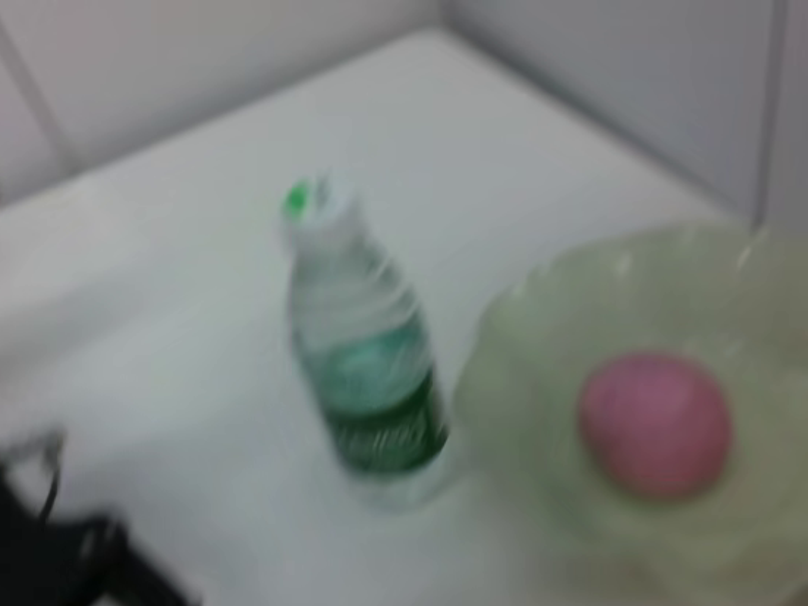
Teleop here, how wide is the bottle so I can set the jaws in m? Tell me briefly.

Width-wise, the bottle comes in at 0.055 m.

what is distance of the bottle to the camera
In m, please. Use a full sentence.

The distance between the camera and the bottle comes out to 0.358 m.

